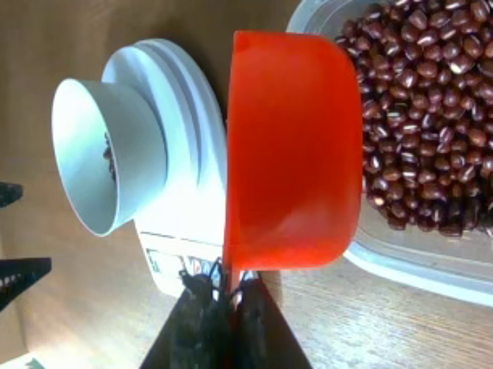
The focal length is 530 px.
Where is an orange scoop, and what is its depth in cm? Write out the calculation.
Pixel: (295, 102)
Endpoints: (291, 268), (297, 34)
Apparent size = √((297 - 291)² + (268 - 34)²) = 234 px
Physical size ≈ 5.0 cm
Depth = focal length · physical size / apparent size = 530 · 5.0 / 234 = 11.3 cm
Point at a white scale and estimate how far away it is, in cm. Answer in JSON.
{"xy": [181, 224], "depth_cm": 41.9}
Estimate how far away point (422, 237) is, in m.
0.20
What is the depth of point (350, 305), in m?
0.32
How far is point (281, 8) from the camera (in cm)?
32.0
